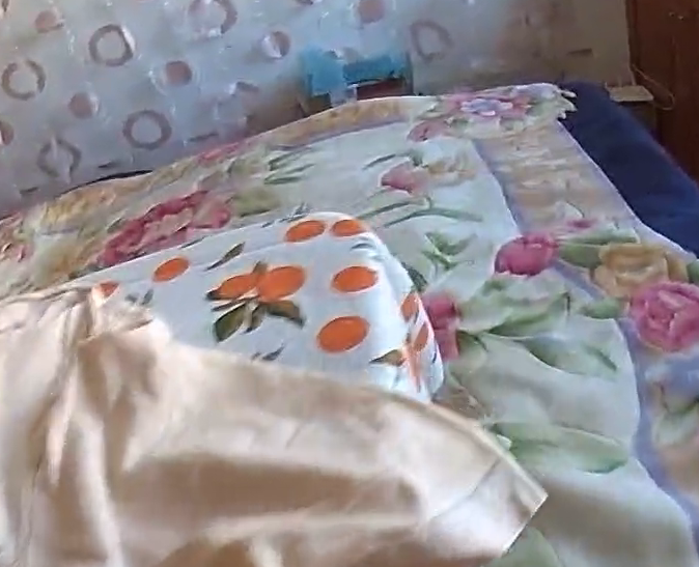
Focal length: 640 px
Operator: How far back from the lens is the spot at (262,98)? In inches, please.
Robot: It's roughly 77.1 inches from the lens.
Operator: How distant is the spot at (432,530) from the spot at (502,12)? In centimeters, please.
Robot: Just about 188.5 centimeters.
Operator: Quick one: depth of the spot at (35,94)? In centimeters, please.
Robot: Maybe 188.0 centimeters.
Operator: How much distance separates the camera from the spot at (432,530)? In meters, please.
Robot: It's 0.172 meters away.
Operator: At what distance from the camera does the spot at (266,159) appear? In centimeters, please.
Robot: Its depth is about 122.7 centimeters.
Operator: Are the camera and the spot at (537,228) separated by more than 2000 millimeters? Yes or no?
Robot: no
